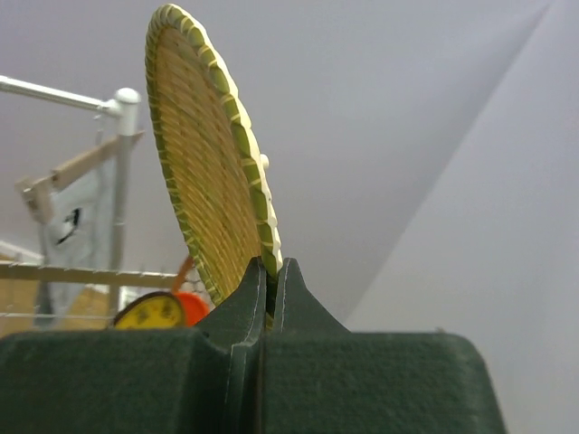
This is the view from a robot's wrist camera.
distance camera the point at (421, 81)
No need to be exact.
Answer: approx. 65 cm
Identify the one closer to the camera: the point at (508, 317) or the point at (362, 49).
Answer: the point at (508, 317)
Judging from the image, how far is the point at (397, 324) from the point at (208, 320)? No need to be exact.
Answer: approx. 67 cm
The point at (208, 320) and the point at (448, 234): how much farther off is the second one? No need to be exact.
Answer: approx. 55 cm
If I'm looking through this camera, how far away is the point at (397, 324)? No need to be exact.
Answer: approx. 69 cm
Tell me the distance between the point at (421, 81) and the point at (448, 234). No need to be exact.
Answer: approx. 28 cm
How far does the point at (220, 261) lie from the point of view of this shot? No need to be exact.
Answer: approx. 22 cm
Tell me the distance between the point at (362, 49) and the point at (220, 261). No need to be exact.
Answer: approx. 55 cm
